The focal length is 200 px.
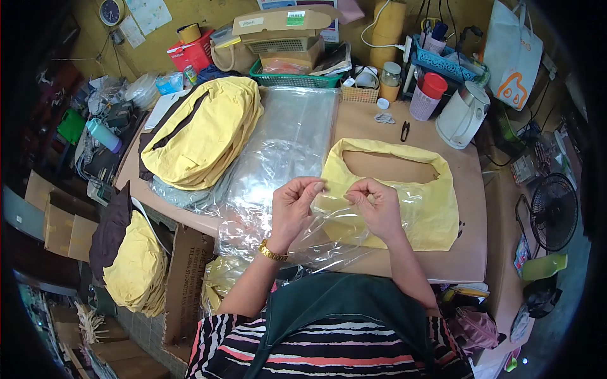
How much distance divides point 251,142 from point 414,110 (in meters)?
0.543

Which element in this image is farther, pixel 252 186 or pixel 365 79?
pixel 365 79

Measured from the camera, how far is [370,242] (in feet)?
1.355

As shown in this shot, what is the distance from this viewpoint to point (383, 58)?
1.720 feet

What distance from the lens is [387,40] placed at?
1.492ft

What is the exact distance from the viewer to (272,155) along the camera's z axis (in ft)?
1.722

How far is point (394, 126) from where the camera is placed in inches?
21.43

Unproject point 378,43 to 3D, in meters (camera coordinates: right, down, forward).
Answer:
(0.270, -0.519, 0.486)

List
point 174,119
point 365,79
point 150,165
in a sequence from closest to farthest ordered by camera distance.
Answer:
point 150,165 < point 174,119 < point 365,79

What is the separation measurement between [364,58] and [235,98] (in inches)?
20.24

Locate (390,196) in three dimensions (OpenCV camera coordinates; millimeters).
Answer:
(135, 5, 272)

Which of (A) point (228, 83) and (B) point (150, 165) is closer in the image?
(B) point (150, 165)

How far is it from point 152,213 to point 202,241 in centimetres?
108.1

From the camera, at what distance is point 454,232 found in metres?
0.374

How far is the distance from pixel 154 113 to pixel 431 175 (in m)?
1.214

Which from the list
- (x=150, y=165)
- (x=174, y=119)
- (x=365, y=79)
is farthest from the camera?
(x=365, y=79)

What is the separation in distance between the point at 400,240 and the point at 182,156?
0.555 metres

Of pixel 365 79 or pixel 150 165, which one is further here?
pixel 365 79

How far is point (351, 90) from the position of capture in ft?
1.855

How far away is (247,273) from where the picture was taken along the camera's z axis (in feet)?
1.048

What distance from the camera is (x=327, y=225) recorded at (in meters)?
0.432

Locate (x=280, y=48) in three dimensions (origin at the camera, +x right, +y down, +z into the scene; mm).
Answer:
(-67, -465, 500)

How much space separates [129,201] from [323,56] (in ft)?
3.240
